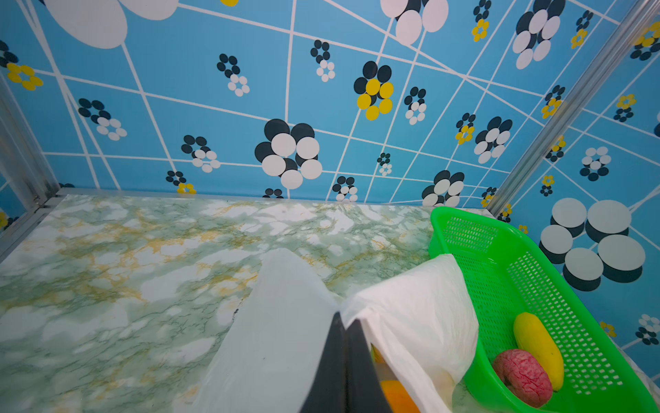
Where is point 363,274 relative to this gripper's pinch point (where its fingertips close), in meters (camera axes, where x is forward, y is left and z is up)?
(0.380, -0.041, -0.109)

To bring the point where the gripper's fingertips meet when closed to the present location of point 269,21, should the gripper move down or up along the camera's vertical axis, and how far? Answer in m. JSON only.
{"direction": "up", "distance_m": 0.326}

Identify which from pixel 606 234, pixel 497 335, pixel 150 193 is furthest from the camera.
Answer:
pixel 606 234

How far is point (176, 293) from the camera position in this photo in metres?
0.359

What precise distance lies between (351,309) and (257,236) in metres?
0.422

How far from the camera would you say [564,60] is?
1.886ft

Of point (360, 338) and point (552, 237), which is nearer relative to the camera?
point (360, 338)

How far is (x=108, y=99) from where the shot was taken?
16.05 inches

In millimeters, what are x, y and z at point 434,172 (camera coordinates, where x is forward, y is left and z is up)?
(695, -271, 53)

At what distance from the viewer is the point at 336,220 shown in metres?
0.573

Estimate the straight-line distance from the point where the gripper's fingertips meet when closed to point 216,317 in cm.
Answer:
34.2

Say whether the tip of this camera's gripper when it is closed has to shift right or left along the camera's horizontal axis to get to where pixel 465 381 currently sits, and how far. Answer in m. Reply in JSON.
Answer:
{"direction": "right", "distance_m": 0.191}

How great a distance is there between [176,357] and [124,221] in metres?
0.270

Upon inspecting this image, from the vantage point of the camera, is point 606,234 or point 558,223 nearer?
point 606,234

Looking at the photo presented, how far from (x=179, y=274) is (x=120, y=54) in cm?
34.9

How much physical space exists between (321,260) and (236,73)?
14.74 inches

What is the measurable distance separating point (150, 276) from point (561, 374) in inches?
26.23

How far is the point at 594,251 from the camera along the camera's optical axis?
0.595 metres

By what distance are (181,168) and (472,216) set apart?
2.260 feet

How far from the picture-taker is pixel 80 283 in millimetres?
336

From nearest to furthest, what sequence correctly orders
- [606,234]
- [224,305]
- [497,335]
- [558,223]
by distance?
[224,305] → [497,335] → [606,234] → [558,223]

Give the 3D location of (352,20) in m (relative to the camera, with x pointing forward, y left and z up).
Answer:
(0.428, -0.014, 0.295)

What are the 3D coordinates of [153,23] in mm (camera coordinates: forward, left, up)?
(366, 304, 248)

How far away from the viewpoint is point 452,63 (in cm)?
51.7

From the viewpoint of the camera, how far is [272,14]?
39.5 centimetres

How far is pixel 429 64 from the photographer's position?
50.8cm

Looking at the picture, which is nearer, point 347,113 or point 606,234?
point 347,113
